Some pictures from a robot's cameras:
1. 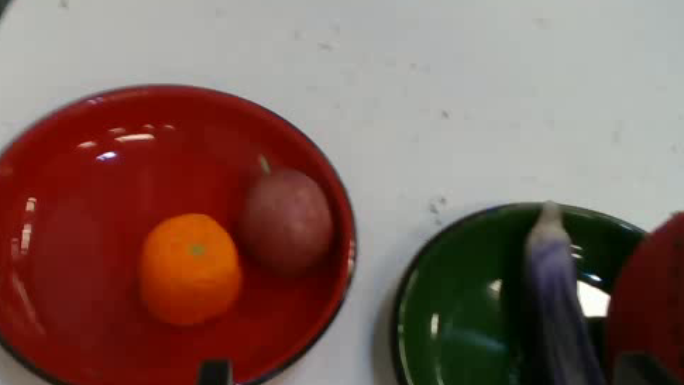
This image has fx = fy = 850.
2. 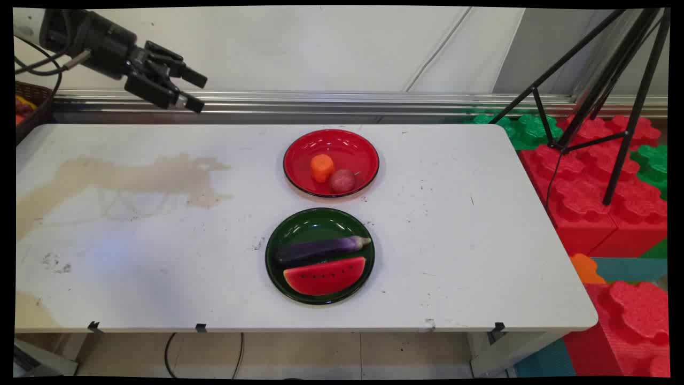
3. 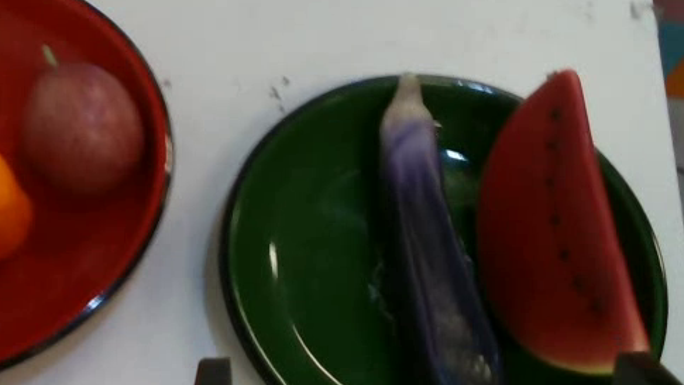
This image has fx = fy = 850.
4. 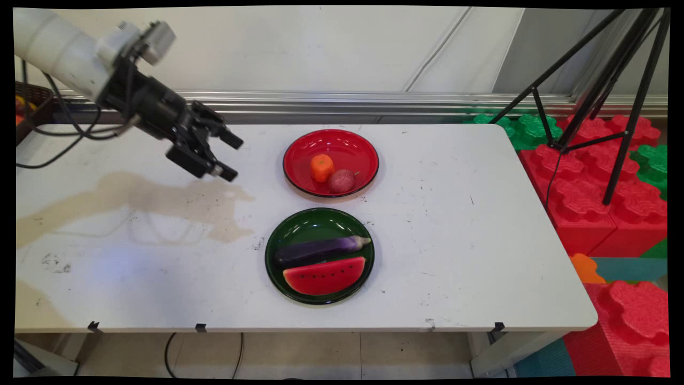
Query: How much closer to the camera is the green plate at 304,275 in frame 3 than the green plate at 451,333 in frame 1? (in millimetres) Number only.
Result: 104
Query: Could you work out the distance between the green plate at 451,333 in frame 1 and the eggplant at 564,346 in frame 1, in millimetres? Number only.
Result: 69
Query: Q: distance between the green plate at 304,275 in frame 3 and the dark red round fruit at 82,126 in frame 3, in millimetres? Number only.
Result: 136
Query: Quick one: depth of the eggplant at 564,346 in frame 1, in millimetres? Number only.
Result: 514
